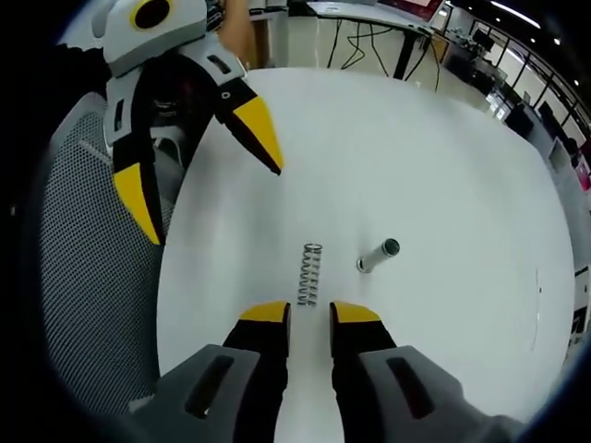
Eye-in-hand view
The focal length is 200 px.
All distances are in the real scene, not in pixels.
If I drew a straight line from the spot at (255, 298) to the spot at (246, 255), how long would it be?
Answer:
39 millimeters
Between the spot at (311, 164) and the spot at (280, 58), how much farther out is the latter?
Answer:
1560 millimeters
Not the pixel distance, the real one: how far is the spring @ (310, 272) from the spot at (209, 245)? If something is missing from the image, reply 'n/a'.
Answer:
98 millimeters
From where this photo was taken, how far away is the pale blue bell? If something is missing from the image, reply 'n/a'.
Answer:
n/a
